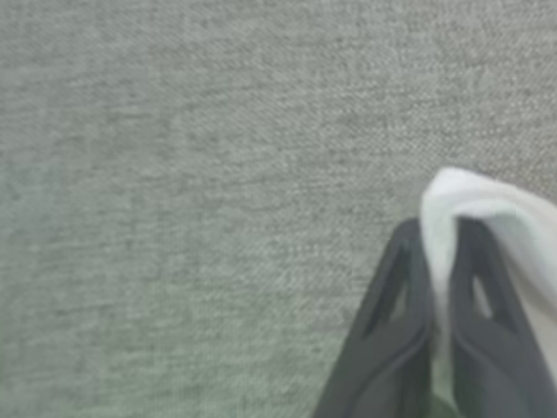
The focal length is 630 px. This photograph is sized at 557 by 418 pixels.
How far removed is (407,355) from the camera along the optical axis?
7.4cm

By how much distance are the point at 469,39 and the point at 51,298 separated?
0.270 ft

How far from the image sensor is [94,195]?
119 mm

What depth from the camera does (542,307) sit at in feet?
0.28

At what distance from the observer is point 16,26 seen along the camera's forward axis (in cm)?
13.8

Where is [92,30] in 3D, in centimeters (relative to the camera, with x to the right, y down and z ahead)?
(-3.4, -3.4, 13.2)

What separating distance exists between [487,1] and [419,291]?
0.06 meters

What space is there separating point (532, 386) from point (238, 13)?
8.9cm

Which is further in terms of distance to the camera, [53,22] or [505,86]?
[53,22]

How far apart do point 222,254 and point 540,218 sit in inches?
2.05

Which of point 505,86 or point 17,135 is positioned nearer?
point 505,86

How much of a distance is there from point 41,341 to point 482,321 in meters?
0.07

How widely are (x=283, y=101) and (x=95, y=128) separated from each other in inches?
1.32

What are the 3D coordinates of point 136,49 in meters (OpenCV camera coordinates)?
(-0.025, -0.030, 0.128)

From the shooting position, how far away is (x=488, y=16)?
0.11m

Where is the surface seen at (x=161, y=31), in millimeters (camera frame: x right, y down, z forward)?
(-21, -34, 128)

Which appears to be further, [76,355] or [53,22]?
[53,22]

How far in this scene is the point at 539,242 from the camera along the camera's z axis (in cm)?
8.2

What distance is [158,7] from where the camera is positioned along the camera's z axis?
13.0 centimetres

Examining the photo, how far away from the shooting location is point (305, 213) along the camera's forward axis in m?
0.11

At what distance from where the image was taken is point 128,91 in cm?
12.5
